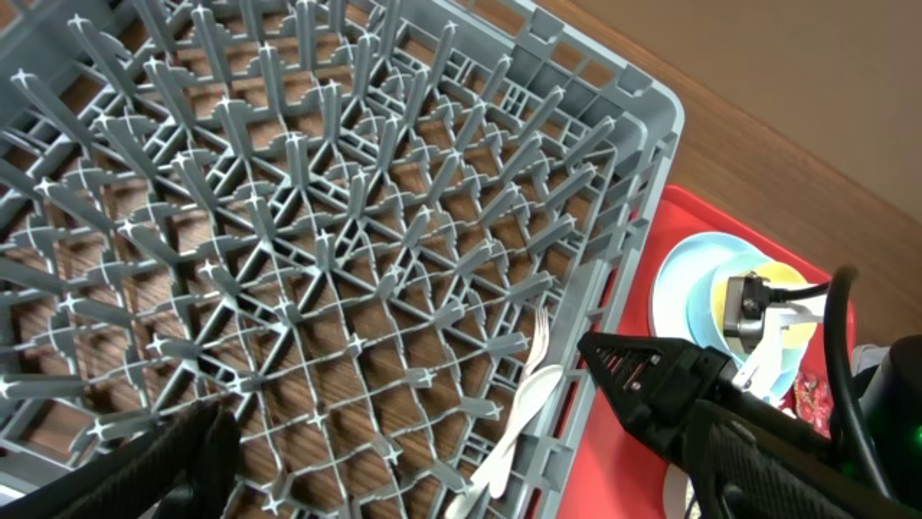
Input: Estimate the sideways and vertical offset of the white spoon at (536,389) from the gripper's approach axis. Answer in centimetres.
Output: 5.8 right and 17.7 down
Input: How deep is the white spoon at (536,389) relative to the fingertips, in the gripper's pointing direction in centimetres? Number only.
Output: 21.1
